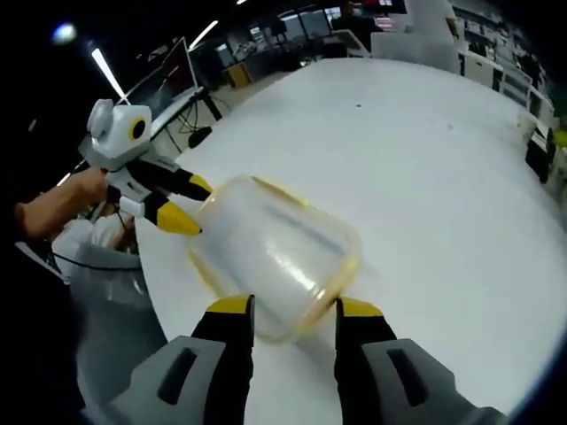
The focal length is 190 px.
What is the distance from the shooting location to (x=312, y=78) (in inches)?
22.60

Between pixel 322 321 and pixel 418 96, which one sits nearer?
pixel 322 321

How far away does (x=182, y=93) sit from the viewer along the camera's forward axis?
1.887ft

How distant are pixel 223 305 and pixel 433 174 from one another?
0.931 feet

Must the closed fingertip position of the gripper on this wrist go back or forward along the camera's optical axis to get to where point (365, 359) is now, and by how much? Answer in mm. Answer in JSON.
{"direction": "back", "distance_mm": 82}

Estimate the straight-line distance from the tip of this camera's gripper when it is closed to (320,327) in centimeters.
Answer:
6.8

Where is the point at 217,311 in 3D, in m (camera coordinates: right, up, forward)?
(-0.037, -0.048, 0.080)

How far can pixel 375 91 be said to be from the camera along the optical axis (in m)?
0.380

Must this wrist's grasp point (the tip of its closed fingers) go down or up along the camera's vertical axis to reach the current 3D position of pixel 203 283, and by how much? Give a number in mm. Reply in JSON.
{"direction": "down", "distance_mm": 43}

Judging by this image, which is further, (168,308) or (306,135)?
(306,135)

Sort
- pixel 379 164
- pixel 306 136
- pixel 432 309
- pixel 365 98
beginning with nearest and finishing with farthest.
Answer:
pixel 432 309
pixel 379 164
pixel 306 136
pixel 365 98

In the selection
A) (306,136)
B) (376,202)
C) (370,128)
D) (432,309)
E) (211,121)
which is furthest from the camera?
(211,121)

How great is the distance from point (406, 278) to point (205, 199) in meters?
0.258

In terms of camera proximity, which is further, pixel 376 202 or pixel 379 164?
pixel 379 164

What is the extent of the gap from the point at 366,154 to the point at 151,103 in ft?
17.801

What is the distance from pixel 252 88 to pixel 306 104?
404.2 cm

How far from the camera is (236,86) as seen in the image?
395.6 cm

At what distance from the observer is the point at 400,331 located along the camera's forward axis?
13.0 cm

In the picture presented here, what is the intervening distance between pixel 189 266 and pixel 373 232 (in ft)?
0.892

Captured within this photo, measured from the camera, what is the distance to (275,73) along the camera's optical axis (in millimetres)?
3682

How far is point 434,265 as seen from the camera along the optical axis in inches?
5.90

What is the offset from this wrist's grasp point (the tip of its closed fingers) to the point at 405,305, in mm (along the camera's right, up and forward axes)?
(100, -33, 14)

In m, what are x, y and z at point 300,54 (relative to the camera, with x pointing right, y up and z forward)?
(0.247, 3.984, 3.365)

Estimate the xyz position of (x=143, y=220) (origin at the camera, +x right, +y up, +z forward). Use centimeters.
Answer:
(-42.9, -1.4, 42.1)

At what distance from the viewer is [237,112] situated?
57.9 centimetres

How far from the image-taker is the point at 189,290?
0.774ft

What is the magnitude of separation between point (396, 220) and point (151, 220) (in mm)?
264
